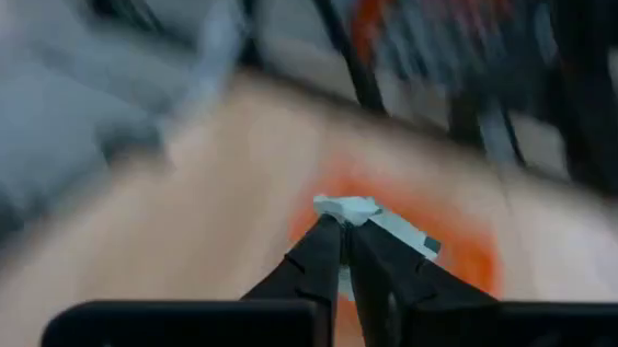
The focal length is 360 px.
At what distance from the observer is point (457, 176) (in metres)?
0.432

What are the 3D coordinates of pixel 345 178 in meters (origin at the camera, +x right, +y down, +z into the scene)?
(0.039, 0.006, 0.374)

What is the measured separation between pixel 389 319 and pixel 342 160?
333mm

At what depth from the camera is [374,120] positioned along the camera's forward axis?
480mm

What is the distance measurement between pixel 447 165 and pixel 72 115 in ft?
1.374

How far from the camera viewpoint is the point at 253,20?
508mm

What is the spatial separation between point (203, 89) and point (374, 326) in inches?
16.08

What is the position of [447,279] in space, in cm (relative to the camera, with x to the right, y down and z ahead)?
(2.6, 2.0, 6.6)

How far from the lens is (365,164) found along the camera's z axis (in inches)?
15.83

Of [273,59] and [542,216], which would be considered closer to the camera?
[542,216]

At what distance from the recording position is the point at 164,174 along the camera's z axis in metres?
0.314

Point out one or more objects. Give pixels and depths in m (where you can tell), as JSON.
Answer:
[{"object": "sachet", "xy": [344, 215], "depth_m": 0.103}, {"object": "orange basket", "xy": [453, 246]}]

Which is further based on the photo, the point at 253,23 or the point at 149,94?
the point at 253,23

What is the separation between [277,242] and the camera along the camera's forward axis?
0.954ft

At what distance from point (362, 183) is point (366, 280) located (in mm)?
297

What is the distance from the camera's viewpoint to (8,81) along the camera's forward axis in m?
0.354

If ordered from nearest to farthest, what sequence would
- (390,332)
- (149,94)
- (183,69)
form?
1. (390,332)
2. (149,94)
3. (183,69)

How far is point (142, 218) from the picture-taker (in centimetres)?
27.4
